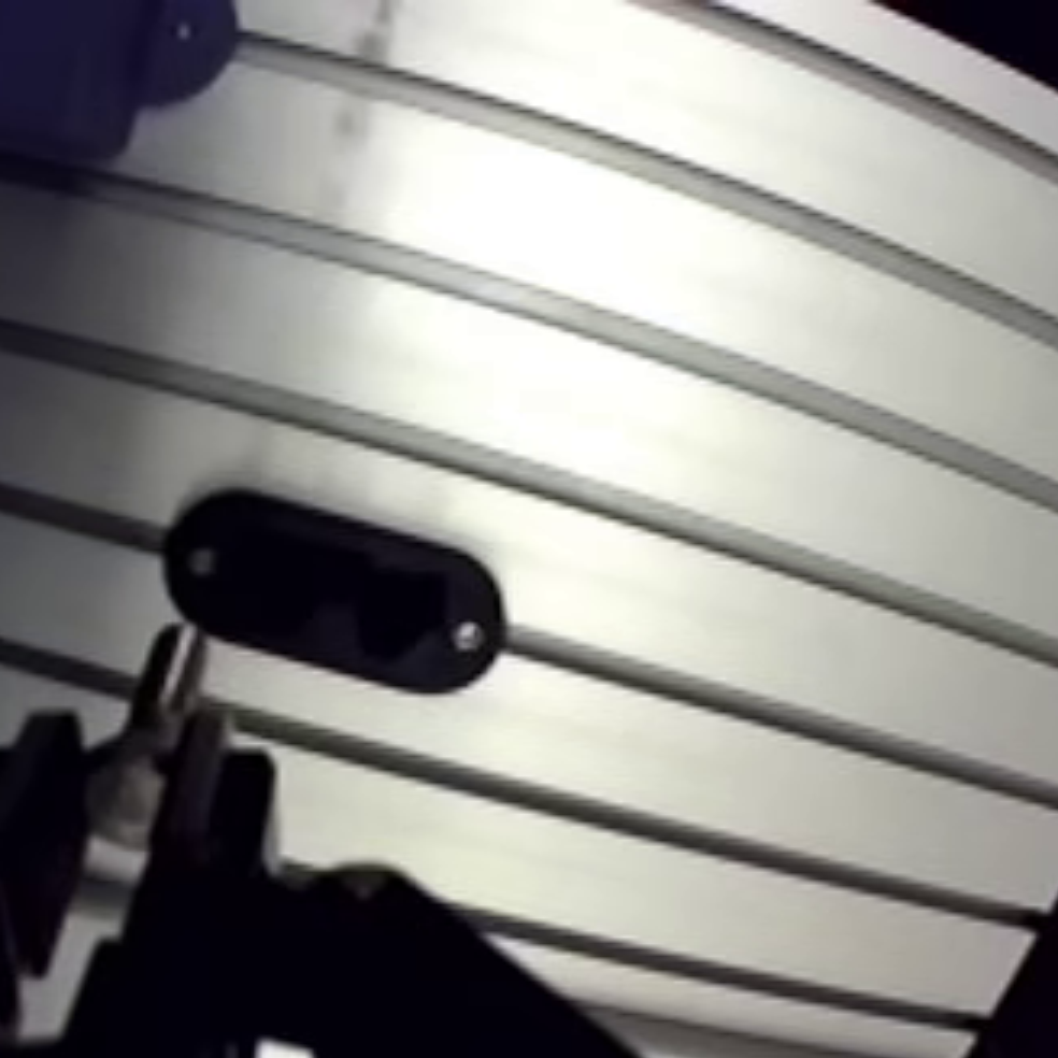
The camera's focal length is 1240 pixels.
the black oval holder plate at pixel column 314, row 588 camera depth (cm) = 37
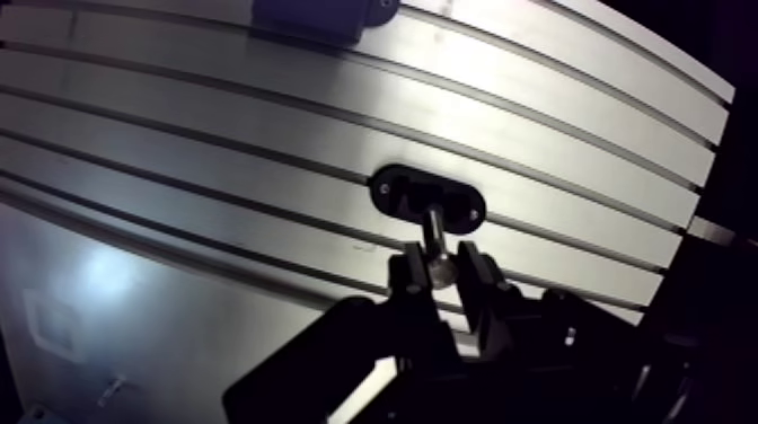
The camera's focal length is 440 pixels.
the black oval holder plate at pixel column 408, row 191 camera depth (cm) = 36
